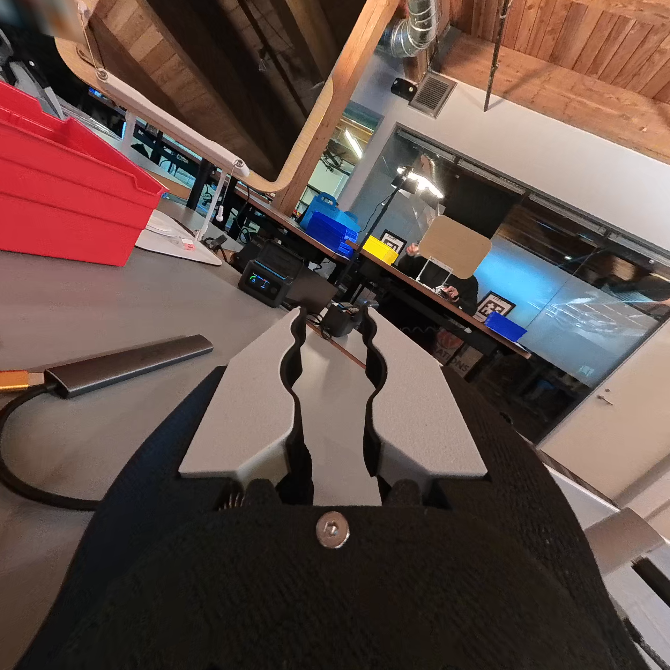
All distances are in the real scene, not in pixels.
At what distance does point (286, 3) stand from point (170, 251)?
42.2 centimetres

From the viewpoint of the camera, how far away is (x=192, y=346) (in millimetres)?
255

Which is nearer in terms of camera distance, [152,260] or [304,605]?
[304,605]

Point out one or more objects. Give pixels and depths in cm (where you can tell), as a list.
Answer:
- orange connector (18, 379): 15.1 cm
- lit screen (267, 283): 45.8 cm
- hub (134, 362): 20.2 cm
- grey desk (90, 308): 23.7 cm
- red bin (72, 203): 24.3 cm
- yellow box (379, 248)

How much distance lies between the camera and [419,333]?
1666 mm

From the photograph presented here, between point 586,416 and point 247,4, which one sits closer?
point 247,4

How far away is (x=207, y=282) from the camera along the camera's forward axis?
0.419m

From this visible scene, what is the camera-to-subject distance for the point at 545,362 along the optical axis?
3.344m

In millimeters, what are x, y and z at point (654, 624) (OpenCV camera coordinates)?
(191, 173, 168)

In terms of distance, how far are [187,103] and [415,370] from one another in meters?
0.535

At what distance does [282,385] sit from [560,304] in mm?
4112

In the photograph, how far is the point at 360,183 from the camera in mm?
3862

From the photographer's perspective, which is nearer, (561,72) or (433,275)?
(433,275)

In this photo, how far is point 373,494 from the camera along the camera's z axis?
0.761 ft

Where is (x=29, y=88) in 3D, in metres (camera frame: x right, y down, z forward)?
(-0.596, -0.481, 0.548)

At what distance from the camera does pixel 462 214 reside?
57.80 inches

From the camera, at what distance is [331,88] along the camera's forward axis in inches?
18.48

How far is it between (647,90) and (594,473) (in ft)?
12.930
